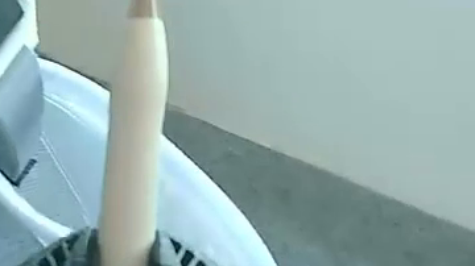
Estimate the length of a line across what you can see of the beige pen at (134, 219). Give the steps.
Actual size ≈ 1.2 cm
Edges: (100, 216), (156, 221)
Size in the image = √((156 - 100)² + (221 - 216)²) = 56 px
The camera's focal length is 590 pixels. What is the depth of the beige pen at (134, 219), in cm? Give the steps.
Depth = focal length × actual size / size in the image = 590 × 1.2 / 56 = 12.6 cm
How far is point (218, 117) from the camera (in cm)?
63.0
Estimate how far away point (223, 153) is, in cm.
57.6
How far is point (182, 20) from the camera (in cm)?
61.8
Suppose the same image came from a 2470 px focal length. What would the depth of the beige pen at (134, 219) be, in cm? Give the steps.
Depth = focal length × actual size / size in the image = 2470 × 1.2 / 56 = 52.9 cm
